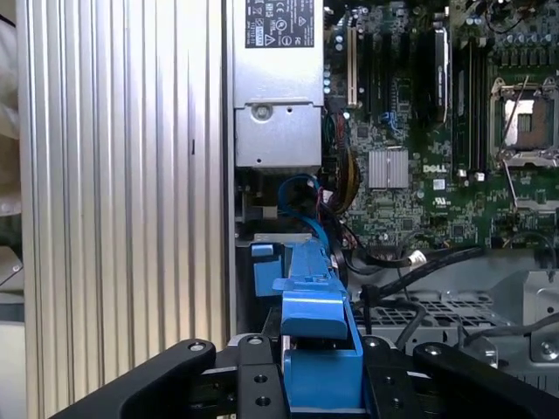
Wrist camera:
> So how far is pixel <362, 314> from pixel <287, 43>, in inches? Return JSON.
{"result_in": 10.0}
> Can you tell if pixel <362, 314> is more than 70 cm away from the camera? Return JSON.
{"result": false}
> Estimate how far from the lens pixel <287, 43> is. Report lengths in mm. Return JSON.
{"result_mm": 248}
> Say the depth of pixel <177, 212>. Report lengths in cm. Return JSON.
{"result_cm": 42.3}
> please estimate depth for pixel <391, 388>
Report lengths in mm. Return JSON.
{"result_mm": 89}
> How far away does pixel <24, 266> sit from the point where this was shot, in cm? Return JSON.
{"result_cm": 43.3}
